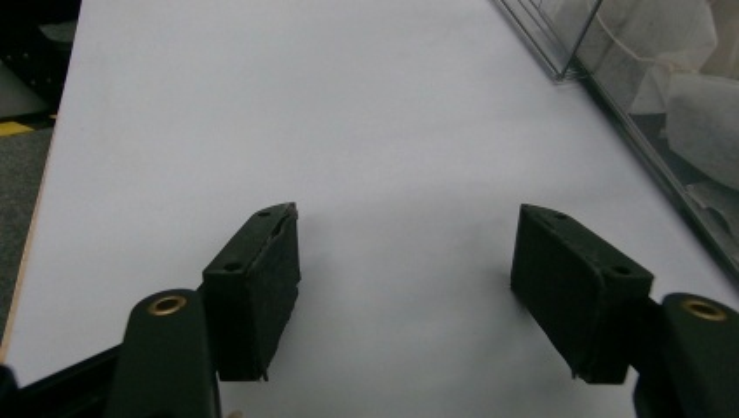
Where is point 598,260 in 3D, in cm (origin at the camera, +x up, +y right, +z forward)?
(-0.9, 4.0, 6.6)

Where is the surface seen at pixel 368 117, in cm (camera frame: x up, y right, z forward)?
(3.4, 0.0, 14.1)

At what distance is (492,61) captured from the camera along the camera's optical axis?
0.508ft

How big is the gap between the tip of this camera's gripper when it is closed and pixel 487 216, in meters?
0.028

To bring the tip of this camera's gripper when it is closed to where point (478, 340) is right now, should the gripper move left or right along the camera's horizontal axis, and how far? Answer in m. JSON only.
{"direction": "right", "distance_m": 0.019}

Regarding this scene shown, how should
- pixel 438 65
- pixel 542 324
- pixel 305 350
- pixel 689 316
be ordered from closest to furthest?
pixel 689 316, pixel 542 324, pixel 305 350, pixel 438 65

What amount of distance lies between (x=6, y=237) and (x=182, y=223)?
0.804m

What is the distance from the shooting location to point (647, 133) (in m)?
0.123

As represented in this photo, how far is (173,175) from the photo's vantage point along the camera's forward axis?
13.0 centimetres

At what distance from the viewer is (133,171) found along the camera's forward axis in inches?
5.16

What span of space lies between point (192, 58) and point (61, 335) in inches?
4.53

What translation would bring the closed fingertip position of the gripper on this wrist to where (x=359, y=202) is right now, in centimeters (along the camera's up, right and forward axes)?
(1.0, -1.3, 0.9)

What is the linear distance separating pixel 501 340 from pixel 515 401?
0.048 ft

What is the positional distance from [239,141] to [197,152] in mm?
15

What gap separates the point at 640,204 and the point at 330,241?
0.325ft

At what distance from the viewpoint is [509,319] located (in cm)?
10.3

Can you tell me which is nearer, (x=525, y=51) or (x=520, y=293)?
(x=520, y=293)

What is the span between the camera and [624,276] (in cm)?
6.1

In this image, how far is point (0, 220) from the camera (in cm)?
68.8

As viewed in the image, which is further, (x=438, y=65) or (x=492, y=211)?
(x=438, y=65)

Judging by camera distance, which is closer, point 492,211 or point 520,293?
point 520,293

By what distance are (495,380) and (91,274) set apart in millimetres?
119

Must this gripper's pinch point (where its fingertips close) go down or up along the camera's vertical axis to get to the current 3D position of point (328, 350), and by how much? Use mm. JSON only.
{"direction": "down", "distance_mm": 30}

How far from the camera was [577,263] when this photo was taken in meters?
0.068

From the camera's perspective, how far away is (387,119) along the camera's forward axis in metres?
0.140

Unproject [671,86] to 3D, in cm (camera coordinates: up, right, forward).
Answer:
(3.6, 8.8, 10.9)

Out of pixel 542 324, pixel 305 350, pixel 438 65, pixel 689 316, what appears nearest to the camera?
pixel 689 316
